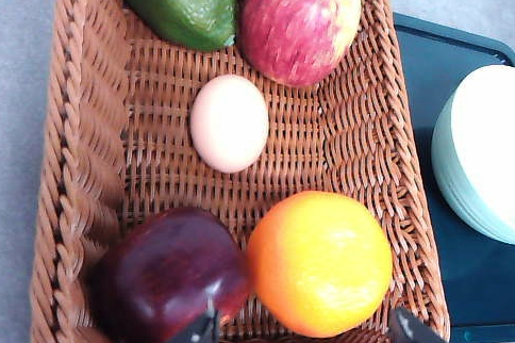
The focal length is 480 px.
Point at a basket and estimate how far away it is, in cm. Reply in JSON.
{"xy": [121, 162], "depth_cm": 26.7}
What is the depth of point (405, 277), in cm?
27.6
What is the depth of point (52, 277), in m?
0.190
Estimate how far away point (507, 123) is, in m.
0.405
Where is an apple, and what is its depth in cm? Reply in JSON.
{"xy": [301, 5], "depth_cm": 27.2}
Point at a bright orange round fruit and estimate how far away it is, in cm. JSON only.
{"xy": [320, 256], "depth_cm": 23.4}
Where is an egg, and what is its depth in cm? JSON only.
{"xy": [228, 117], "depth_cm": 26.6}
